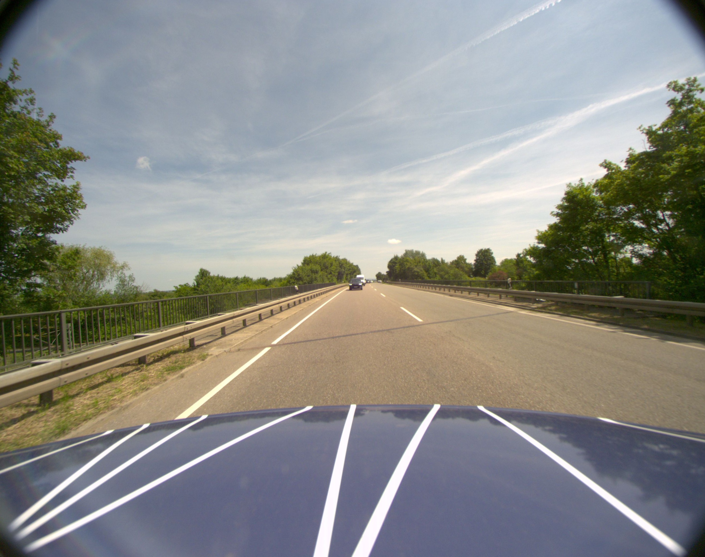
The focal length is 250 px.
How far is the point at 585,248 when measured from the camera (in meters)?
12.8

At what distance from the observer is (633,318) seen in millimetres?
6934

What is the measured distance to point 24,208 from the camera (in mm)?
6488

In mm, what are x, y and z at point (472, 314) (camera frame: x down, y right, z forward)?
(1554, 5535, 11550)

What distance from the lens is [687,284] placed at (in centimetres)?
980

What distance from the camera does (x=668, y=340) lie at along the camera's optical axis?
5952 millimetres

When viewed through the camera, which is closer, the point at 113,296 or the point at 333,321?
the point at 333,321

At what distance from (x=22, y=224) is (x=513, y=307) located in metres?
18.1

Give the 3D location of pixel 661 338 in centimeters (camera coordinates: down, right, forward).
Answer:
(142, 762, 615)

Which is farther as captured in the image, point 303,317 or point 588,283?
point 588,283

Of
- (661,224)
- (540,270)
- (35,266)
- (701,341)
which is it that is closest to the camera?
(701,341)

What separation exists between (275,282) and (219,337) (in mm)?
70569

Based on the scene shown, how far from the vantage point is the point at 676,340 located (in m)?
5.91

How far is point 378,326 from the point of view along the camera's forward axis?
922cm

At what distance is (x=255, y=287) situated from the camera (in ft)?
202

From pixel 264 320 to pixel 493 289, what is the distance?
1437 centimetres

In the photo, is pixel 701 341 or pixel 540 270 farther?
pixel 540 270

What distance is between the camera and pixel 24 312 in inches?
276

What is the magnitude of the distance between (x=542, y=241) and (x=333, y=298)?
15.0m

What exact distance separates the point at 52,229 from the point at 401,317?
11.7 meters

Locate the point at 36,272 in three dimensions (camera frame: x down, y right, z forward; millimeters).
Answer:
(-229, -8704, 6789)

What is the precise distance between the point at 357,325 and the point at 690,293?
11.5 meters

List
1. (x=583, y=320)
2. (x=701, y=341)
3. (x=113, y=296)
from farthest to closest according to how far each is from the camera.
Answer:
(x=113, y=296) → (x=583, y=320) → (x=701, y=341)
